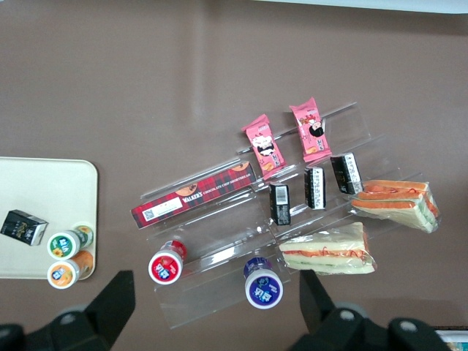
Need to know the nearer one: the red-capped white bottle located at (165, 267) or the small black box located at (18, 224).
red-capped white bottle
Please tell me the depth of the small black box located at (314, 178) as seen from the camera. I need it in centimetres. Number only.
49.9
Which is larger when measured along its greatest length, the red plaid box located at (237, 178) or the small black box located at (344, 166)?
red plaid box
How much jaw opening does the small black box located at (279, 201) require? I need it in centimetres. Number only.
3.5
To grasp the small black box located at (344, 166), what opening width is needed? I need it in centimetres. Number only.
4.3
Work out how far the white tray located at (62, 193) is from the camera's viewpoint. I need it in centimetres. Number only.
61.8
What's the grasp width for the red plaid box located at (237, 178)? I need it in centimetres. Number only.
4.0
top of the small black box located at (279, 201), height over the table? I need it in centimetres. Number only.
14.2
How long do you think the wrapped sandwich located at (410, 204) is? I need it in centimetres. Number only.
12.7
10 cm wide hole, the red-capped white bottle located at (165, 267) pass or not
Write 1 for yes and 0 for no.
1
